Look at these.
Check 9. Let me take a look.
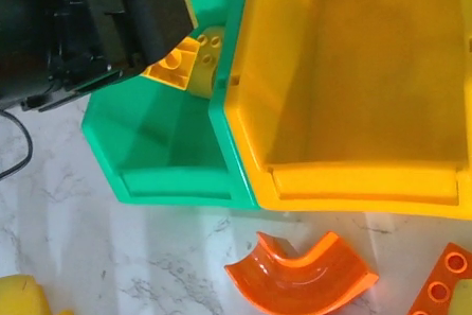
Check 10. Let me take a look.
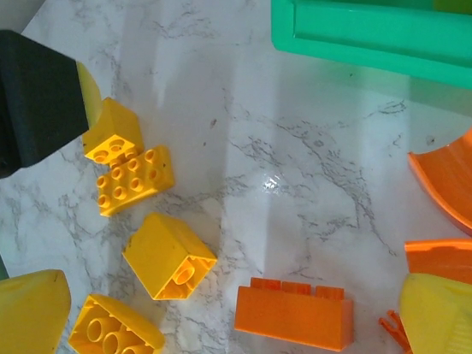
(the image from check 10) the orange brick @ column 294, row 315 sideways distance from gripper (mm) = 26 right
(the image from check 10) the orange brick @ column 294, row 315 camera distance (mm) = 143
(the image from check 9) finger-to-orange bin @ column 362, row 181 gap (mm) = 130
